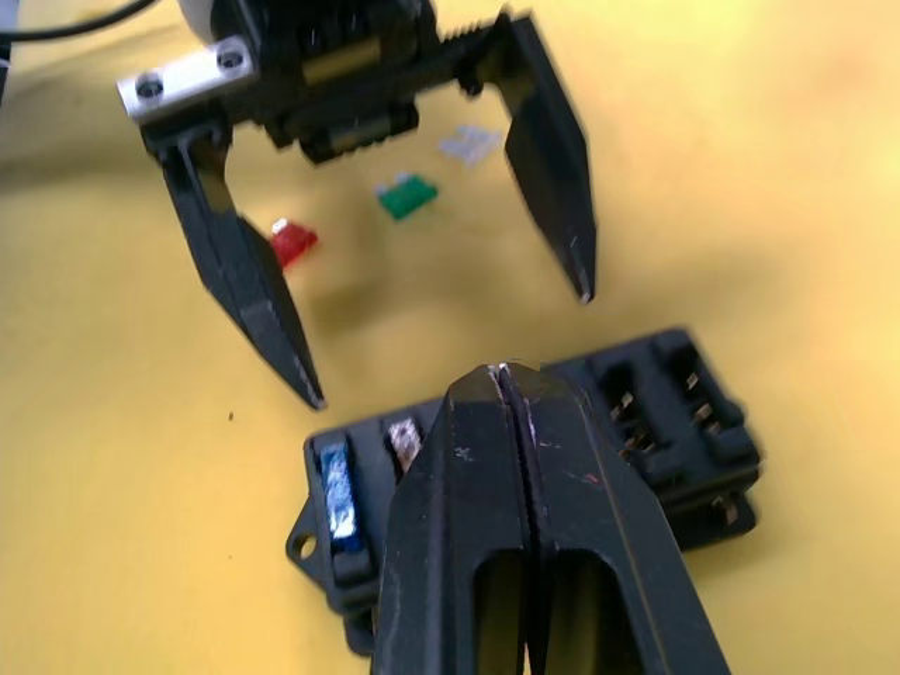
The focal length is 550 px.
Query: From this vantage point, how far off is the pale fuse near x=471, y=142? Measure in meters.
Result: 0.208 m
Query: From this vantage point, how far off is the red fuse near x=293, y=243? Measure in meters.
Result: 0.180 m
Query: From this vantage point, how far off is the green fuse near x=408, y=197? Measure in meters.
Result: 0.191 m
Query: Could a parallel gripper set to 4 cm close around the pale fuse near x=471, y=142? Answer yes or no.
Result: Yes
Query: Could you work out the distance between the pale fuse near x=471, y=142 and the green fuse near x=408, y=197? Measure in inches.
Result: 1.5 in
